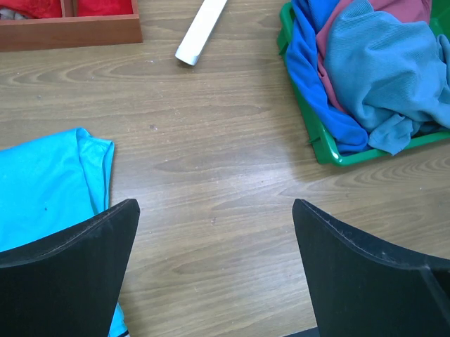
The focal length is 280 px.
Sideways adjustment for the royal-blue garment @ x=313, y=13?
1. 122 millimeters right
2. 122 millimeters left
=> 1. 122 millimeters right
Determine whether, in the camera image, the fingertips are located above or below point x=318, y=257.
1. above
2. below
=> 1. above
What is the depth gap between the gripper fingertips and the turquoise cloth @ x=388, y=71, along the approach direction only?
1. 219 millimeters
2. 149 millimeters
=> 1. 219 millimeters
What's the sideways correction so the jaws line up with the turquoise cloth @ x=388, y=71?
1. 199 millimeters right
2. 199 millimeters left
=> 1. 199 millimeters right
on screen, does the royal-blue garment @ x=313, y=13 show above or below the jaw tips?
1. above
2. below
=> 1. above
